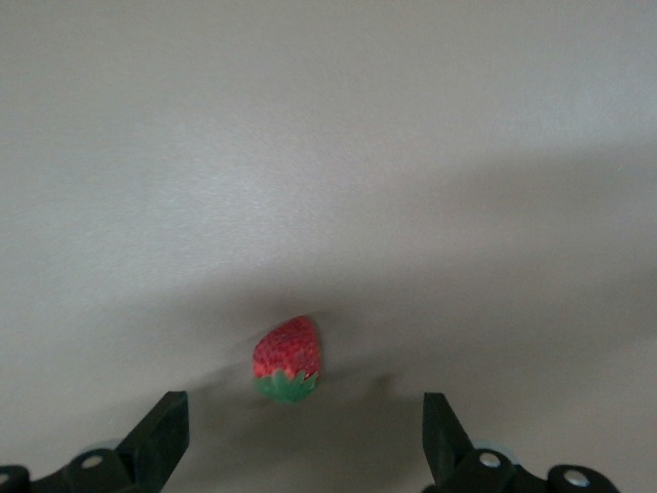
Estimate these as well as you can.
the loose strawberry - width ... 31 mm
